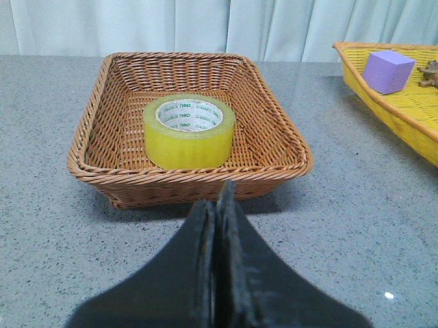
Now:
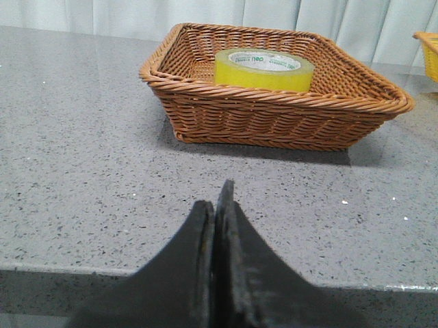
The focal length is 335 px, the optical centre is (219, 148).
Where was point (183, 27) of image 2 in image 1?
[113, 59]
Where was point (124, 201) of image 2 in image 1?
[67, 298]
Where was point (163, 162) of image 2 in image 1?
[100, 240]
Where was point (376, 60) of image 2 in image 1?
[305, 59]
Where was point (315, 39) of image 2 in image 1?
[242, 62]
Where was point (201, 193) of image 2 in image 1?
hidden
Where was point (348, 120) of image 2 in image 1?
[260, 183]
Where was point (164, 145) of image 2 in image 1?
[101, 217]
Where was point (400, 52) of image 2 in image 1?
[326, 50]
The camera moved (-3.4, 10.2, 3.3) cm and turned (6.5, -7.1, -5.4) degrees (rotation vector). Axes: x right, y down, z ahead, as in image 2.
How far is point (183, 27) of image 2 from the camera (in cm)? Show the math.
Match in image 1: (113, 59)
Lens distortion: small
Corrected for the turn = (113, 59) rotated by (-6.5, 7.1, 5.4) degrees = (166, 93)
Shift in y = 93 − 27 = 66 px
Pixels from centre = 93 − 148 = -55 px
Depth = (focal length × move down − pixels from centre × move ahead) / shift = (335 × 10.2 − (-55) × 3.3) / 66 = (3417 − (-181.5)) / 66 = 3598.5 / 66 = 54.5 cm
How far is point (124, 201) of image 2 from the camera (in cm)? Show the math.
Match in image 1: (67, 298)
Lens distortion: small
Corrected for the turn = (67, 298) rotated by (-6.5, 7.1, 5.4) degrees = (93, 324)
Shift in y = 324 − 201 = 123 px
Pixels from centre = 324 − 148 = 176 px
Depth = (focal length × move down − pixels from centre × move ahead) / shift = (335 × 10.2 − 176 × 3.3) / 123 = (3417 − 580.8) / 123 = 2836.2 / 123 = 23.1 cm
